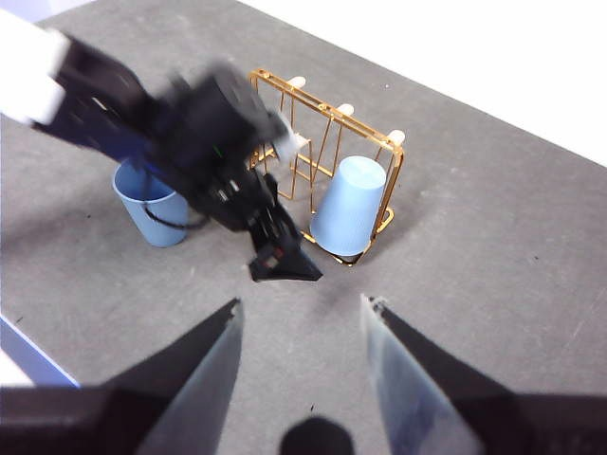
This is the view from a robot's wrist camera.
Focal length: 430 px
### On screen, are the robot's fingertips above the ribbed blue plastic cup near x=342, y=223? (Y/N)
N

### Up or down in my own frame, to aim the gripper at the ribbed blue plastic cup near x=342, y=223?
down

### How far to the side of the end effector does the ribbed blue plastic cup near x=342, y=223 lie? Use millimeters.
39 right

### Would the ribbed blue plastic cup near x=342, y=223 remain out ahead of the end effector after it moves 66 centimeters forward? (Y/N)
N

